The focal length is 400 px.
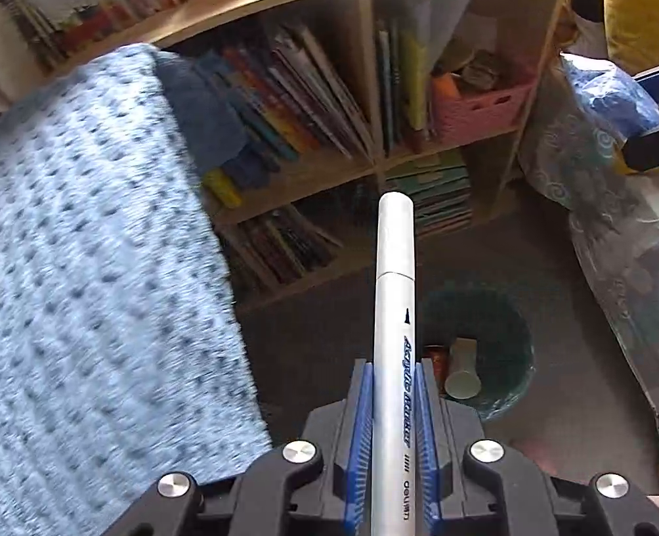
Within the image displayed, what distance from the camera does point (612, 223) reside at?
2.059 feet

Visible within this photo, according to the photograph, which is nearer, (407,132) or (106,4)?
(106,4)

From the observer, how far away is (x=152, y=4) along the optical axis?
0.371m

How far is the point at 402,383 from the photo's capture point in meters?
0.111

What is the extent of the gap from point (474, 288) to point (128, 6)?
685 millimetres

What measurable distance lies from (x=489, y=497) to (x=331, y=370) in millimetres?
892

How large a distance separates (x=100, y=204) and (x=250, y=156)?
426mm

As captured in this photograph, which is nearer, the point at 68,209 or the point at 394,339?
the point at 394,339

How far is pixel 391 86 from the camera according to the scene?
55.5 cm

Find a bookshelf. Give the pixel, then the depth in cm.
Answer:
(340, 121), 56.7 cm

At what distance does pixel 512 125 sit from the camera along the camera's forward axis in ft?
2.192

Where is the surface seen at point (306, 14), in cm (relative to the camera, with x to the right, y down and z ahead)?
(-4.3, -34.0, 46.9)

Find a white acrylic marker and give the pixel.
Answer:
[394, 344]

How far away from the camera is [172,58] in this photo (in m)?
0.357

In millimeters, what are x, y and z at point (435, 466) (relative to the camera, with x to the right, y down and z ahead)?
(21, 40, 73)

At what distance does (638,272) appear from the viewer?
58.7cm

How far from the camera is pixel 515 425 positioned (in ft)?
2.641

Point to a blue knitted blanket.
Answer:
[31, 298]

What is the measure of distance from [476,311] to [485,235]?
341 mm

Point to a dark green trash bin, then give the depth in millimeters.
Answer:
[491,357], 767 millimeters

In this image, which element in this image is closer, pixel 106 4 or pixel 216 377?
pixel 216 377
